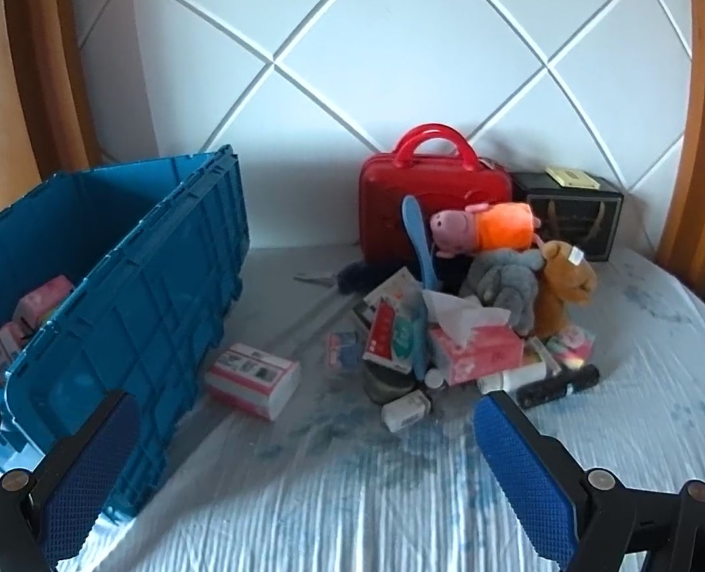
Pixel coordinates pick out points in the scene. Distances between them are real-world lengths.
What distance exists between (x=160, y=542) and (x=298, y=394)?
11.62 inches

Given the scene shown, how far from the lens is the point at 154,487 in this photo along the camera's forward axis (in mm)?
431

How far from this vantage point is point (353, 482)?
0.463 m

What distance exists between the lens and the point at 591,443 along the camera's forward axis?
0.474 metres

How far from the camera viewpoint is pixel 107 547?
13.93 inches

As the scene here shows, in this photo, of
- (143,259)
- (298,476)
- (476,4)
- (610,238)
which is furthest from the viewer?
(610,238)

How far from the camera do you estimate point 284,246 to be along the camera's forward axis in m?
0.961

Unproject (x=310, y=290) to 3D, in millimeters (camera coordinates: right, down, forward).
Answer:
(-83, 9, 804)

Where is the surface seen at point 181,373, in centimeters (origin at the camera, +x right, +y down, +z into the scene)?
(-20.2, 10.7, 44.5)

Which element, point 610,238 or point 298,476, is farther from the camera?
point 610,238

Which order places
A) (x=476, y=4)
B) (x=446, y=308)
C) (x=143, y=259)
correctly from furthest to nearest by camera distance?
1. (x=476, y=4)
2. (x=446, y=308)
3. (x=143, y=259)

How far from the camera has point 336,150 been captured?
32.73 inches

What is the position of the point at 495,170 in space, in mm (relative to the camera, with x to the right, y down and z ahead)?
(268, -210, 696)

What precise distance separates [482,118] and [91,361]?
832 millimetres

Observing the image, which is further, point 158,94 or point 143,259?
point 158,94

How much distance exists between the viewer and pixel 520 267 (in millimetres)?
587

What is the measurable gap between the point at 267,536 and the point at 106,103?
91.3cm

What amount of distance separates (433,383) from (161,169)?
0.592 m

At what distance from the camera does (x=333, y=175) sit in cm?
86.4

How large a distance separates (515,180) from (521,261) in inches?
11.82

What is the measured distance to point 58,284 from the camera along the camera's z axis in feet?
1.833

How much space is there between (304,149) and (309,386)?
19.82 inches

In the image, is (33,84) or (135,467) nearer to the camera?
(135,467)
